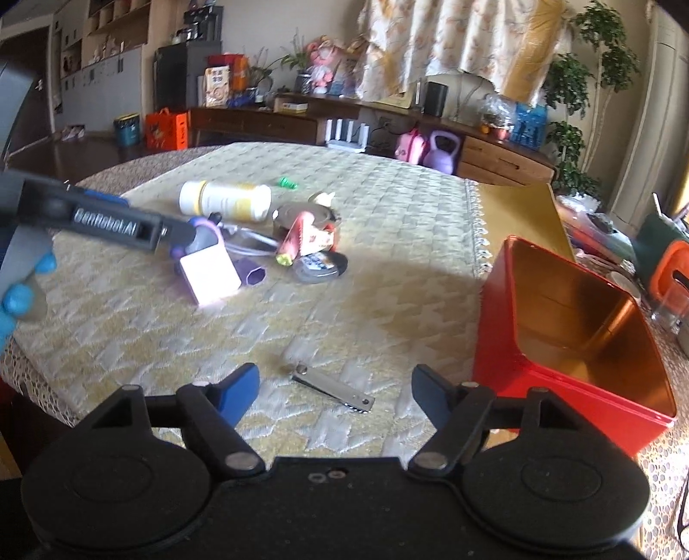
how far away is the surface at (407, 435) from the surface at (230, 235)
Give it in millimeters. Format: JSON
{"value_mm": 262}
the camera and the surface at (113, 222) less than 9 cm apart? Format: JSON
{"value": false}
